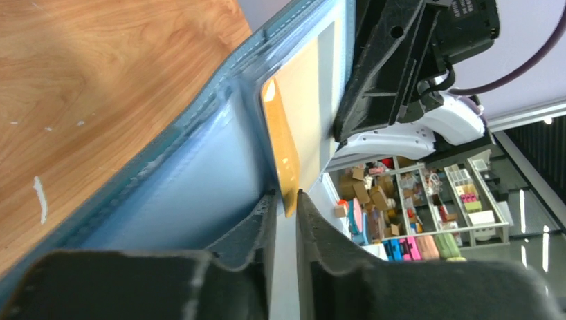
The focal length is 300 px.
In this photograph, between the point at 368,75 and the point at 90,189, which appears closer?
the point at 368,75

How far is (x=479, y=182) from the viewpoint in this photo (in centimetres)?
424.5

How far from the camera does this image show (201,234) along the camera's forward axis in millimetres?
105

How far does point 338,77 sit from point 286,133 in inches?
1.85

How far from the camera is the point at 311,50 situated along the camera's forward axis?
111 mm

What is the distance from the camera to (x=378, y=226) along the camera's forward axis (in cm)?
424.0

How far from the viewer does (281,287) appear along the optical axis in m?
0.487

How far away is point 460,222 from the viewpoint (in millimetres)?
4066

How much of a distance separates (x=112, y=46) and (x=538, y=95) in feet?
2.728

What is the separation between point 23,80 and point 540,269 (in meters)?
4.981

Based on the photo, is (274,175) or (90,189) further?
(90,189)

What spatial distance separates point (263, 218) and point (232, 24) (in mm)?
548

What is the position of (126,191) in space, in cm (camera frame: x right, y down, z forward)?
(-4.2, 0.9, 8.1)

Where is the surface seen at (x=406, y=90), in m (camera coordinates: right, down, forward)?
(0.091, -0.051, 0.219)

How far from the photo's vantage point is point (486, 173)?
4396 millimetres

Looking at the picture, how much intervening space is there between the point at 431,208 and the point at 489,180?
3.154ft

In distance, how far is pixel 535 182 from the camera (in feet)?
13.089

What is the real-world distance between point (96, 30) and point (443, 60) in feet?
1.087

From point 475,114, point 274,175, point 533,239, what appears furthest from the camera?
point 533,239

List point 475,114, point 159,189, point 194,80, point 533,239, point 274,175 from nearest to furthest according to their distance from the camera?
point 159,189 < point 274,175 < point 194,80 < point 475,114 < point 533,239

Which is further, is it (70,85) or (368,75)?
(70,85)

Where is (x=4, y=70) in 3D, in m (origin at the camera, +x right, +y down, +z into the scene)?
(-0.195, -0.063, 0.212)

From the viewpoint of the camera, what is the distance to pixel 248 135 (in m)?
0.107
